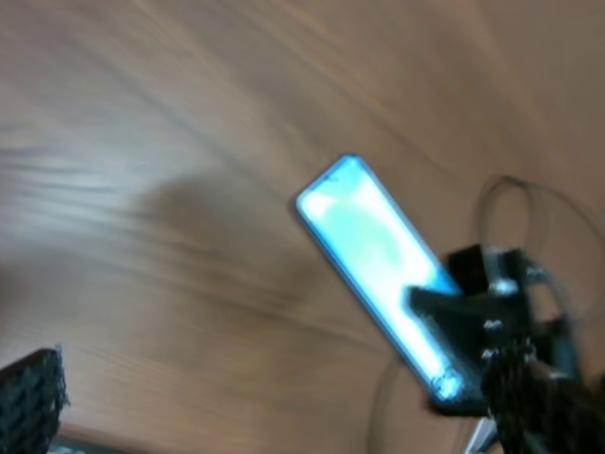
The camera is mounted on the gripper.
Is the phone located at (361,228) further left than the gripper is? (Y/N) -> N
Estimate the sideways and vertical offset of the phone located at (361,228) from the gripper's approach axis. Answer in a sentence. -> Move 2.4 inches right and 1.6 inches down.
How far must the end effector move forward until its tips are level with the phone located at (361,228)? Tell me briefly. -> 6.3 inches more.
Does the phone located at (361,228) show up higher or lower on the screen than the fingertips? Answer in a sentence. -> In the picture, the phone located at (361,228) appears higher than the fingertips.
